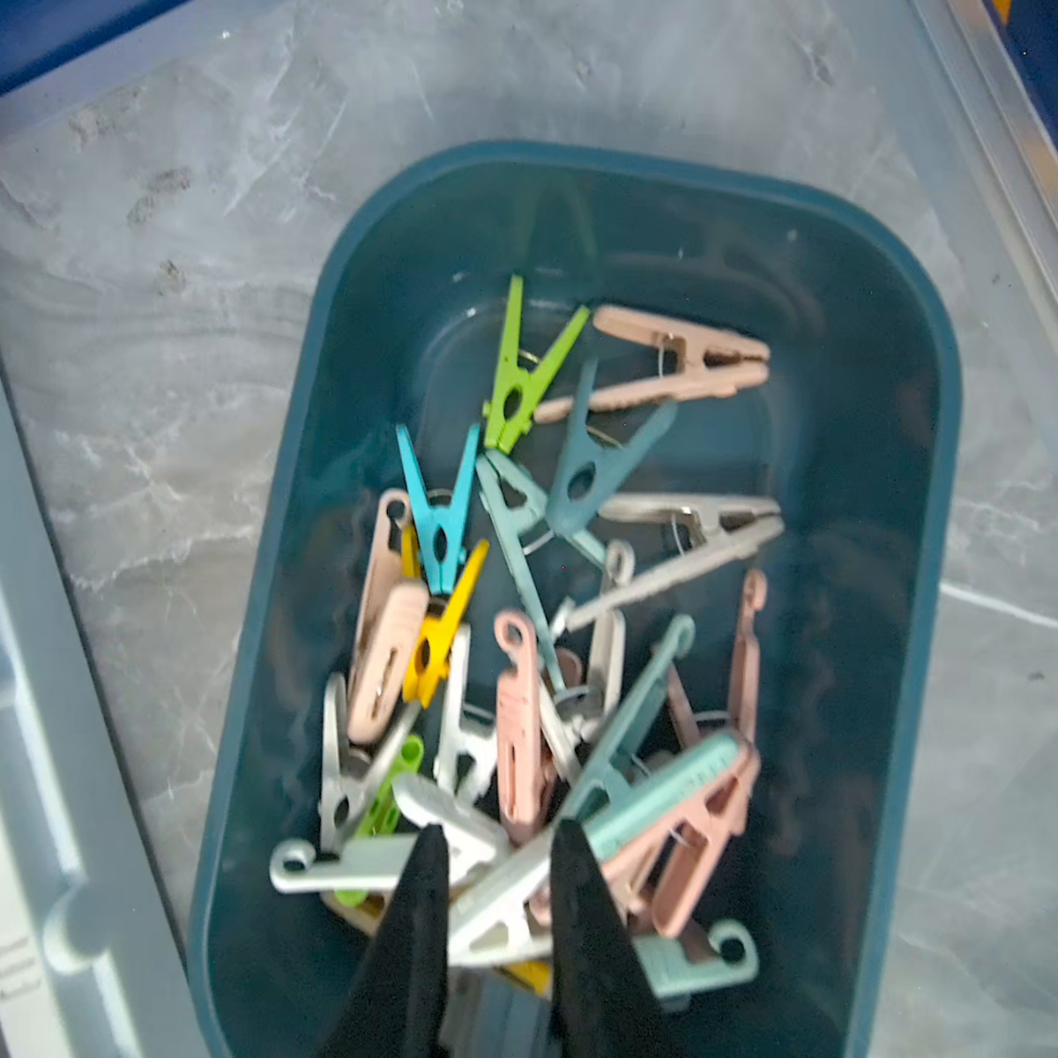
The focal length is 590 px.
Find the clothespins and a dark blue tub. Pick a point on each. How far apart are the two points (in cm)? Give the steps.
Clothespins: at (515, 723), depth ≈ 18.3 cm
Dark blue tub: at (863, 303), depth ≈ 15.9 cm
Offset in the image plane ≈ 14.6 cm
Depth offset = 18.3 - 15.9 = 2.4 cm
Total distance = sqrt(offset in the image plane^2 + depth offset^2) = sqrt(14.6^2 + 2.4^2) = 14.8 cm
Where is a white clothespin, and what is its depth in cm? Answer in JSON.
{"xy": [498, 903], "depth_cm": 17.8}
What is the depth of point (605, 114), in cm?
21.8
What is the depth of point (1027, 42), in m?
0.240
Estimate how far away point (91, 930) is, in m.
0.190
